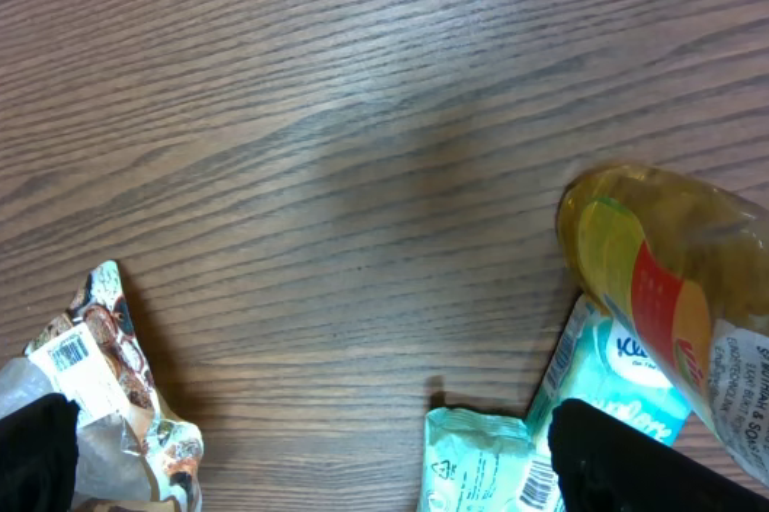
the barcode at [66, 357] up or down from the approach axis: down
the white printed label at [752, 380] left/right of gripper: right
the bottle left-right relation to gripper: right
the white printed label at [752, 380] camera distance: 9 cm
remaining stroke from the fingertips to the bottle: 4 cm
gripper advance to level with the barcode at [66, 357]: 12 cm
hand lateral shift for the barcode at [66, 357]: left 13 cm
